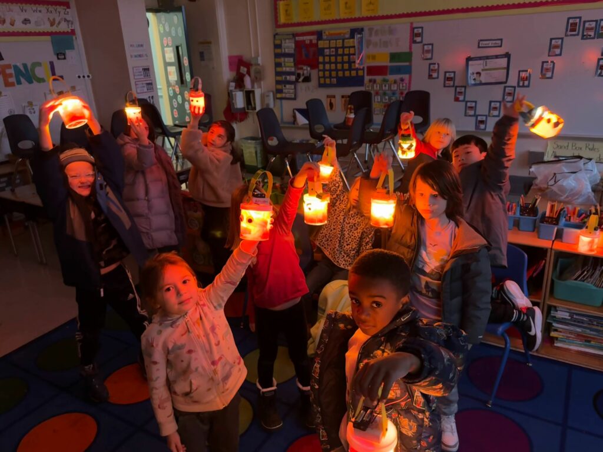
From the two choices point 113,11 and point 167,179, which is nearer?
point 167,179

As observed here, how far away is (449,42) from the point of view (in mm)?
5699

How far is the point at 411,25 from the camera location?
231 inches

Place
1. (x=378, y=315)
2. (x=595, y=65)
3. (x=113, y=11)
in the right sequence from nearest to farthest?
(x=378, y=315) < (x=595, y=65) < (x=113, y=11)

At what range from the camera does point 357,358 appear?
4.30ft

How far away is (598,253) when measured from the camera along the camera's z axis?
2.72 meters

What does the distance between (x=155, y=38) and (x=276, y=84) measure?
241cm

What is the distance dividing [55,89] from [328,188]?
5346 mm

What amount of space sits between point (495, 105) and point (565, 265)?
315 centimetres

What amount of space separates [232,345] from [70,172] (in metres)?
1.23

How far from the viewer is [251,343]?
3.29m

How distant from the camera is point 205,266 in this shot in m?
4.00

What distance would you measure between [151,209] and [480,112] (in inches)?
174

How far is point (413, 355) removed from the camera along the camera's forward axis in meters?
1.08

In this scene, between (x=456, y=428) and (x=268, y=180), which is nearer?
(x=268, y=180)

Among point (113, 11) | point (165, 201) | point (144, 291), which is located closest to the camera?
point (144, 291)

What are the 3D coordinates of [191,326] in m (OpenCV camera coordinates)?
(-0.41, 0.37, 1.71)

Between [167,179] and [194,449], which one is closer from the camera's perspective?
[194,449]

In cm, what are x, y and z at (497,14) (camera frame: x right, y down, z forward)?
(226, -245, 536)

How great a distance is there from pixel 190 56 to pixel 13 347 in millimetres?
5732

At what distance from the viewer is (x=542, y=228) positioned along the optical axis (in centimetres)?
295

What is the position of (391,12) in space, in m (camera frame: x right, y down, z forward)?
(1.16, -2.74, 5.95)

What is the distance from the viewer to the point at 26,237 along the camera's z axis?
221 inches
